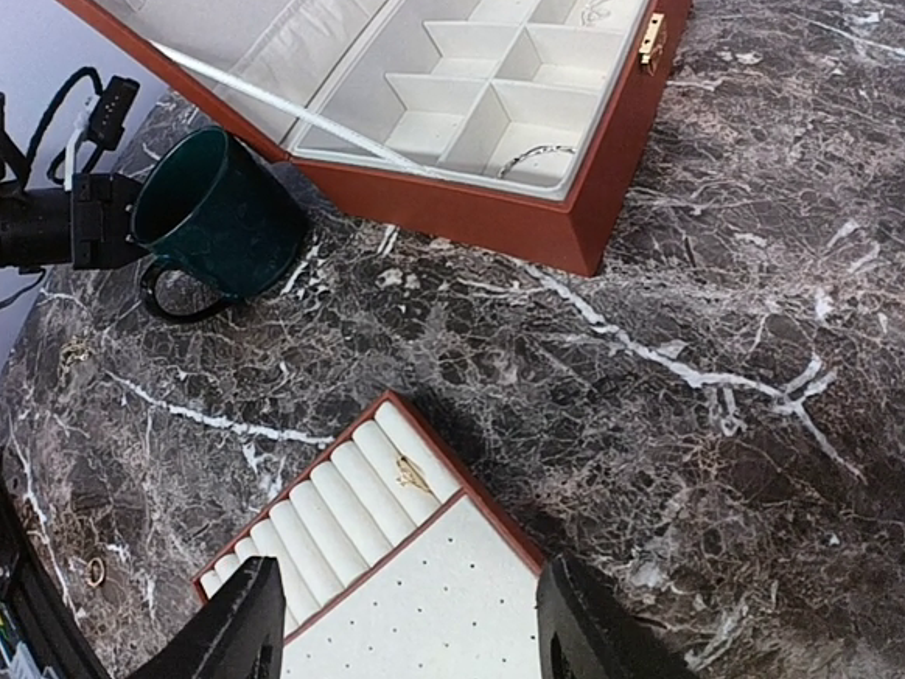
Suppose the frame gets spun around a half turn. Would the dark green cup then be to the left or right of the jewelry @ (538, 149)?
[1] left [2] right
[2] right
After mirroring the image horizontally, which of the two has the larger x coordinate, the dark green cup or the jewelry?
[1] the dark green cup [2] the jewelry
[1] the dark green cup
